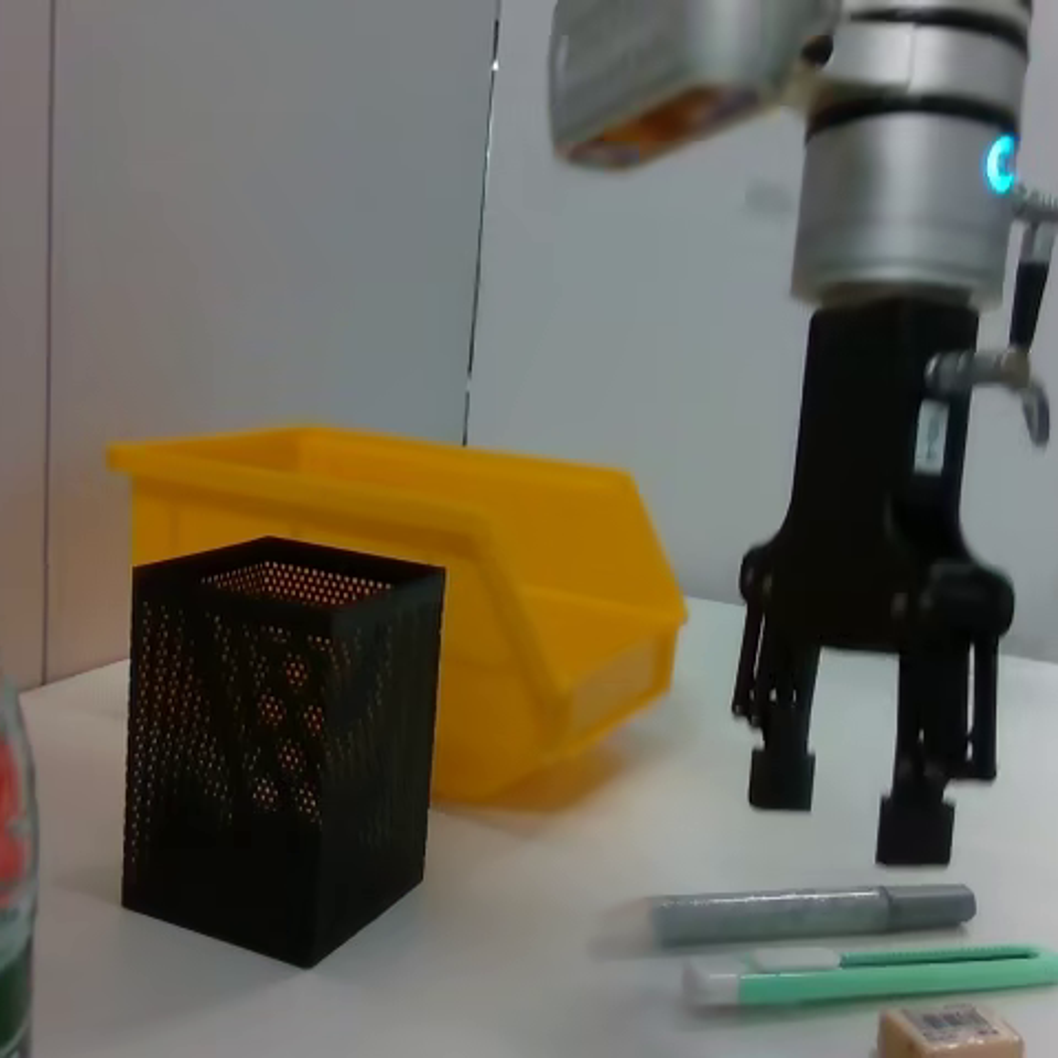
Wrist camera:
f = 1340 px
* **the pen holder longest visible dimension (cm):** 13.5
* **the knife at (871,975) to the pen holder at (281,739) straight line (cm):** 18.7
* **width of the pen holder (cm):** 9.5
